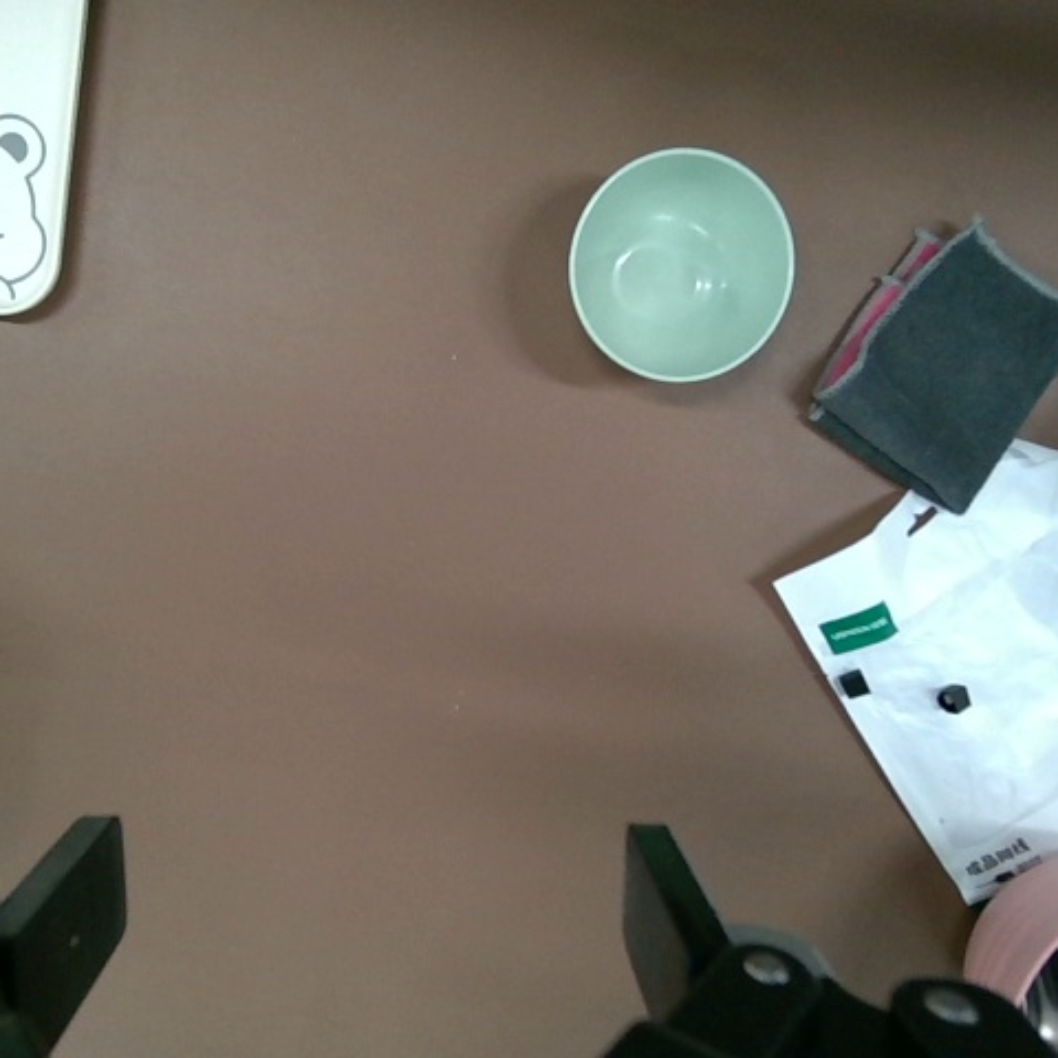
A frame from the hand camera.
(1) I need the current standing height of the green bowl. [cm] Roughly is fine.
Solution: 5 cm.
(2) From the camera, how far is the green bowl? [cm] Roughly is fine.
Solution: 49 cm.
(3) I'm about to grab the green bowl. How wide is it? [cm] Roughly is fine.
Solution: 12 cm.
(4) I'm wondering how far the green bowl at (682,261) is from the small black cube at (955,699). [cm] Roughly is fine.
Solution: 33 cm.
